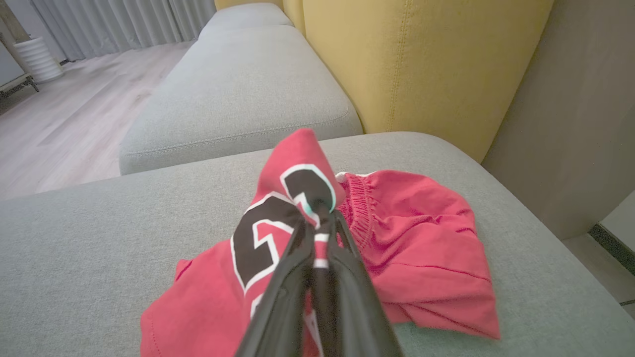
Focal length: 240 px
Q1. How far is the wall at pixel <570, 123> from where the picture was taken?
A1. roughly 42.7 cm

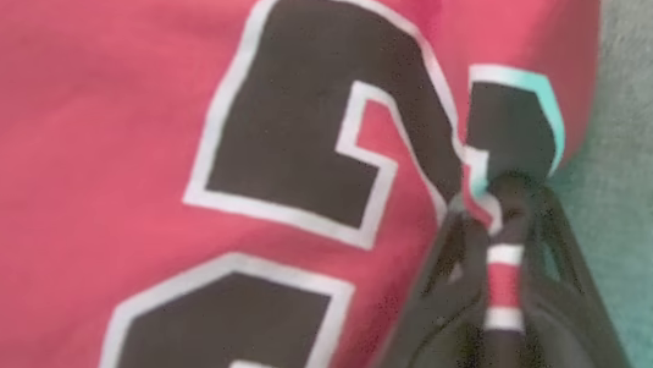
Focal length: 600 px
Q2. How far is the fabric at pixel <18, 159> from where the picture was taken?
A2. roughly 11.2 cm

